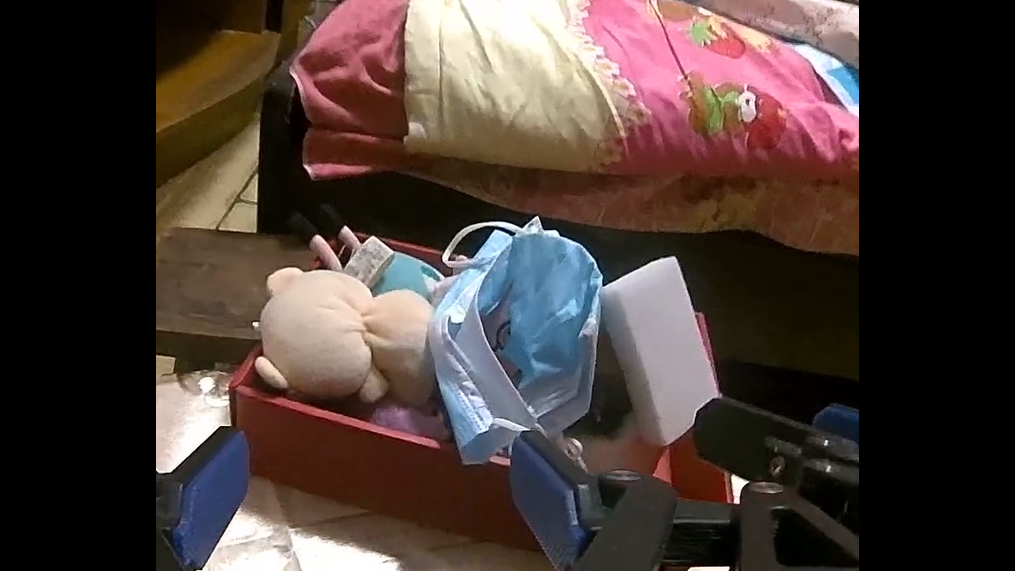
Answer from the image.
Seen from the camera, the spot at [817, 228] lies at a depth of 62.6 cm.
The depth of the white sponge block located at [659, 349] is 36.6 cm.
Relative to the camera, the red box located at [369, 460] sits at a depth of 33.5 cm.
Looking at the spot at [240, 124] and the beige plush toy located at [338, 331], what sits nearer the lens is the beige plush toy located at [338, 331].
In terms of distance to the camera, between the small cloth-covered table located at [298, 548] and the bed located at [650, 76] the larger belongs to the bed.
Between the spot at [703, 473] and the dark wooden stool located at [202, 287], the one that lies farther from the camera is the dark wooden stool located at [202, 287].
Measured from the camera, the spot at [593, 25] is 60.6 cm away.
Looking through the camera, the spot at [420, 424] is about 34.5 cm away.
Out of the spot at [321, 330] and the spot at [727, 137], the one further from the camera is the spot at [727, 137].
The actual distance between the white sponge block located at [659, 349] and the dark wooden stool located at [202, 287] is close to 36.0 cm.
